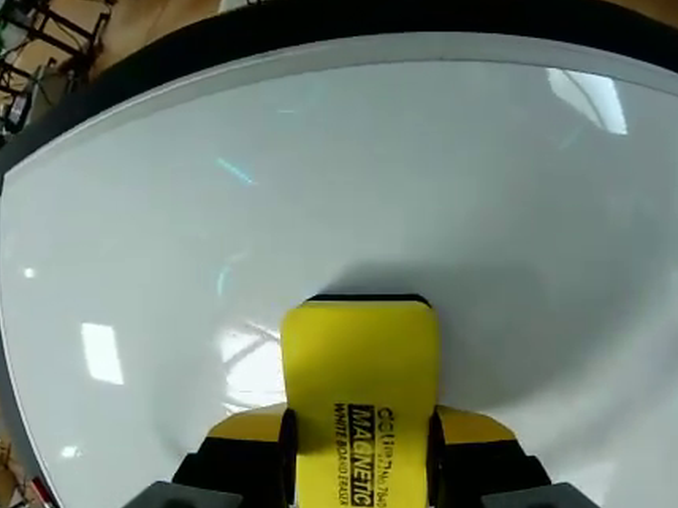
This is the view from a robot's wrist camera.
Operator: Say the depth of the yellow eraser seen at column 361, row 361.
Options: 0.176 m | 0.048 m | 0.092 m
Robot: 0.092 m
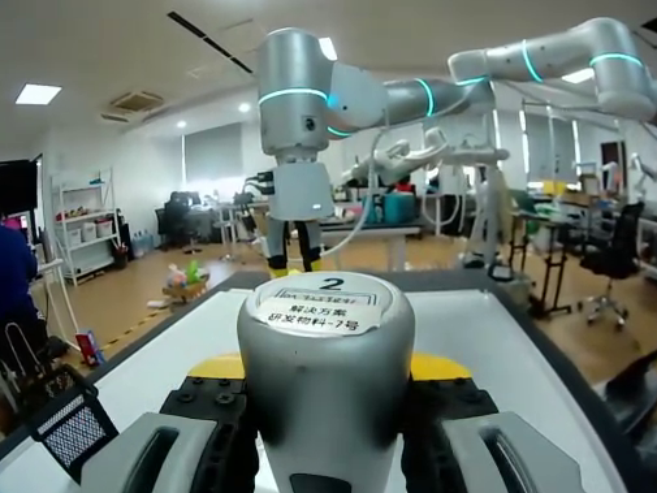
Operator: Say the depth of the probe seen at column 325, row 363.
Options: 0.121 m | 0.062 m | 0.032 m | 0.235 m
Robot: 0.062 m
